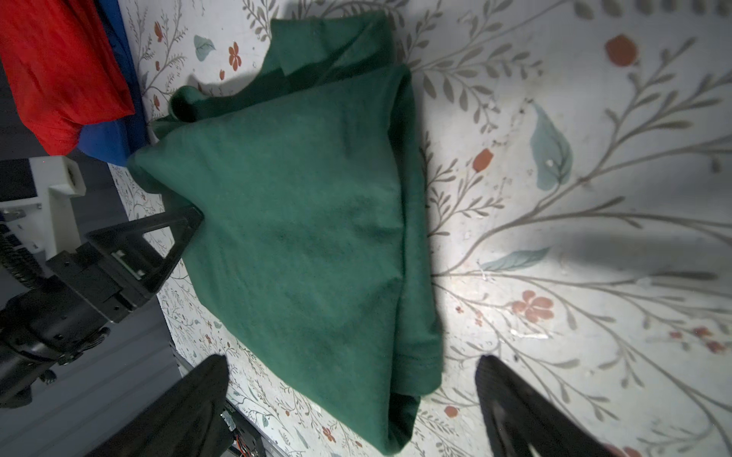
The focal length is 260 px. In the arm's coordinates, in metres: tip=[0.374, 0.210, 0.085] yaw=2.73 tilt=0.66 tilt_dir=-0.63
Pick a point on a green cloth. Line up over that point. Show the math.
Green cloth: at (293, 159)
Going straight down, the gripper lands at: (418, 290)
Error right in the image ≈ -0.066 m
Error up in the image ≈ 0.064 m
Image right, in the arm's axes = (cos(yaw), sin(yaw)) = (cos(2.73), sin(2.73)) = (-0.916, 0.400)
Image up, in the arm's axes = (-sin(yaw), cos(yaw)) = (-0.400, -0.916)
Move = error right · image right + error up · image up = -0.066 · (-0.916, 0.400) + 0.064 · (-0.400, -0.916) = (0.035, -0.085) m
Goal = tip + move = (0.374, 0.210) + (0.035, -0.085) = (0.409, 0.125) m
Distance to move = √(0.035² + (-0.085)²) = 0.092 m
Lined up before moving (within 0.02 m)? 0.092 ≥ 0.02, so no
